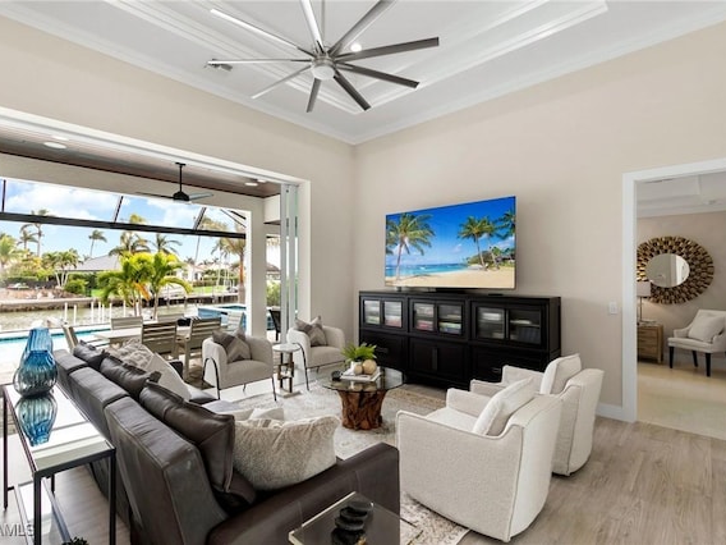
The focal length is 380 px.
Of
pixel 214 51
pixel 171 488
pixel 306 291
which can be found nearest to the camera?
pixel 171 488

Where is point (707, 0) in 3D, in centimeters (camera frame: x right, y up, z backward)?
(287, 226, -322)

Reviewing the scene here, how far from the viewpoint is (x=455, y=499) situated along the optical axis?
2132 millimetres

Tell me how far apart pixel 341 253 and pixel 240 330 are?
2.18 metres

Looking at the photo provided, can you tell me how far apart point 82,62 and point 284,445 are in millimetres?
4112

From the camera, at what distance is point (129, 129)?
3.83m

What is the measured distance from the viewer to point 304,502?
140 centimetres

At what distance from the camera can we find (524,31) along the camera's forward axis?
148 inches

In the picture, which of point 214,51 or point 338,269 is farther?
point 338,269

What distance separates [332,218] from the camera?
5999 millimetres

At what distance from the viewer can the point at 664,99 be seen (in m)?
3.60

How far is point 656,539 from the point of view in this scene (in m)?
2.07

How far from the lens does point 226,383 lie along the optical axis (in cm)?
394

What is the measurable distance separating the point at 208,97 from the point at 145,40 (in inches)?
36.1

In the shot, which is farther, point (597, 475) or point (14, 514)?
point (597, 475)

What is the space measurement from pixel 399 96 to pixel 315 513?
4.67 m

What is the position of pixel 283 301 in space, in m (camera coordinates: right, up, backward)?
(-1.25, -0.45, -5.86)

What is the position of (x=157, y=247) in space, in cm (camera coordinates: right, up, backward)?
(-420, 51, -764)

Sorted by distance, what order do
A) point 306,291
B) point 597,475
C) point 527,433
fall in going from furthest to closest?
1. point 306,291
2. point 597,475
3. point 527,433

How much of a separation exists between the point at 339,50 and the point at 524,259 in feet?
10.1

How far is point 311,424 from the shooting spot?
1535 mm

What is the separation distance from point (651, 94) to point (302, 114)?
402 centimetres

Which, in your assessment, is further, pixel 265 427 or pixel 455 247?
pixel 455 247
